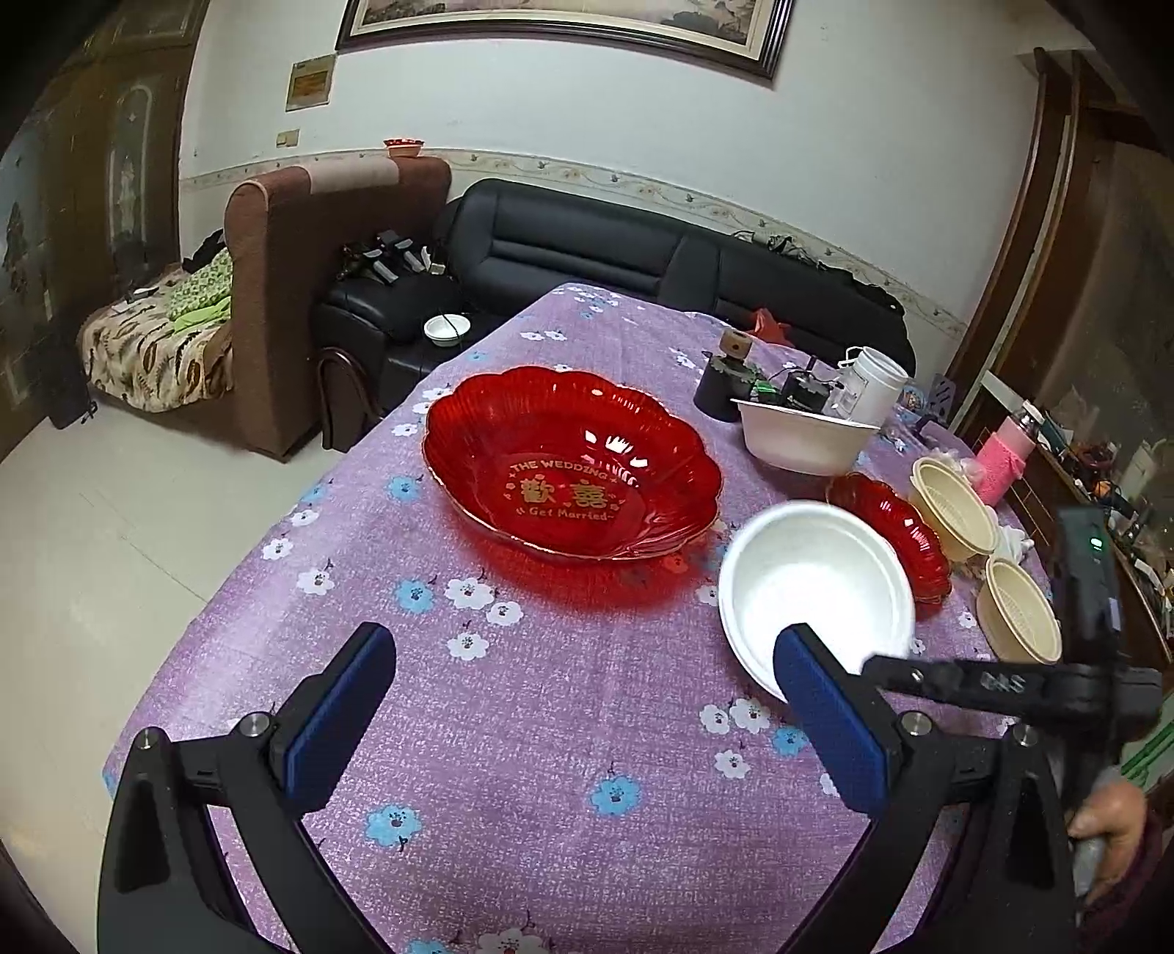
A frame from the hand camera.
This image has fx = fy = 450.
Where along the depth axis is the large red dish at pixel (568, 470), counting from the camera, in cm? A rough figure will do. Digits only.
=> 34
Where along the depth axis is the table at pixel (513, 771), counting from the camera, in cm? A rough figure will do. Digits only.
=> 17
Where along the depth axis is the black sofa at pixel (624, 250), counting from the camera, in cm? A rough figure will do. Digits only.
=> 137
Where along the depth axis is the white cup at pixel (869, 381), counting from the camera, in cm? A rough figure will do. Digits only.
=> 52
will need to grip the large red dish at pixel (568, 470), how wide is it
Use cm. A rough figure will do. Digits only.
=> 20
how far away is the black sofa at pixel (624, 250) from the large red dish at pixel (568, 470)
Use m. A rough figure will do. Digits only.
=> 1.32
